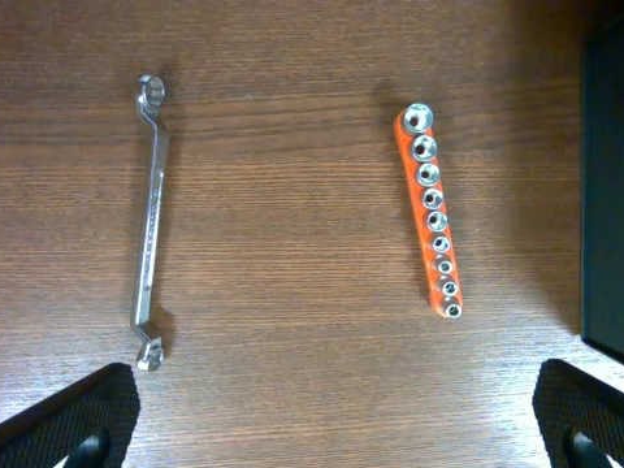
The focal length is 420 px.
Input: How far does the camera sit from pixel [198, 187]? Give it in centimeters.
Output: The camera is 24.6 centimeters from pixel [198, 187].
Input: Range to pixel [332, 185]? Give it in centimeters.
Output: 24.5 centimeters, roughly.
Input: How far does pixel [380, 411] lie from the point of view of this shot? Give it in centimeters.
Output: Somewhere near 25.6 centimeters.
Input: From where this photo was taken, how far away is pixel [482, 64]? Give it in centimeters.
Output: Roughly 23.8 centimeters.
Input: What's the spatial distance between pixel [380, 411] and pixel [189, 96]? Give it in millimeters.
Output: Roughly 217 millimeters.
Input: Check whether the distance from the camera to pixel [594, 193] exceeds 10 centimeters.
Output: yes
